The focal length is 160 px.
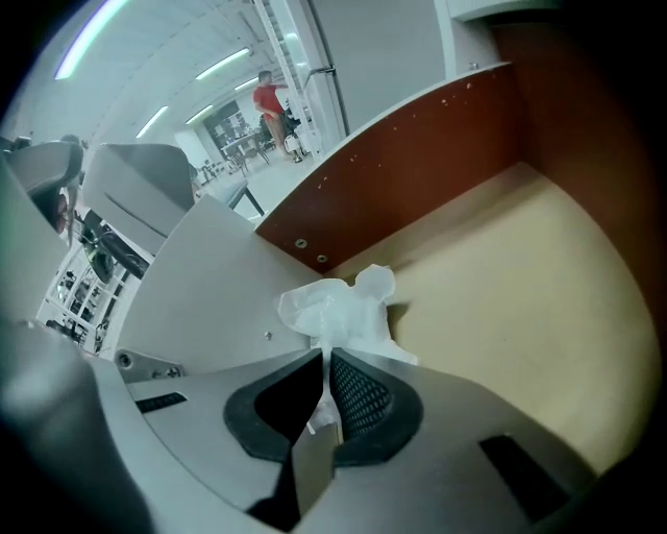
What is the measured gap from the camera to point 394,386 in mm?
57

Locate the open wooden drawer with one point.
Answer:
[521,271]

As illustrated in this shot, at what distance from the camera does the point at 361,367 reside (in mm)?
75

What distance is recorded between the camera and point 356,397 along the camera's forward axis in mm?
72

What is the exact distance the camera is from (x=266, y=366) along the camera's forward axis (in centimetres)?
7.5

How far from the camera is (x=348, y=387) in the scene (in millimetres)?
80
